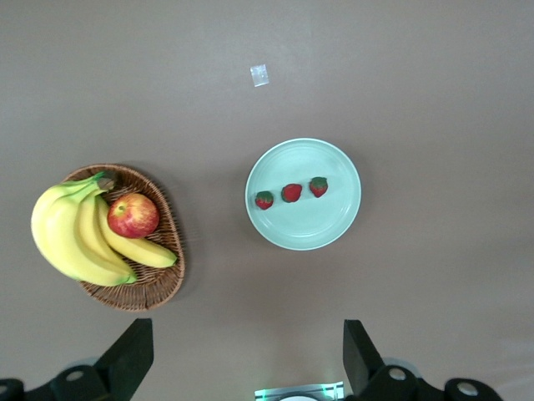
If the aim is to nudge the red-yellow apple so it ends up nearer the strawberry at (318, 184), should the gripper contact the red-yellow apple on its left or right side from the camera's perspective? Answer: left
Cutting the photo along a vertical line between the red-yellow apple and the strawberry at (318, 184), which half, left or right, would the red-yellow apple end up in? Answer: left
Suppose the right arm holds the plate at (306, 225) and the left arm holds the red-yellow apple, each across its width. Which arm has its fingers closer together, left arm or right arm? Answer: left arm
Is it false that the plate at (306, 225) is smaller than the red-yellow apple in real life? Answer: yes
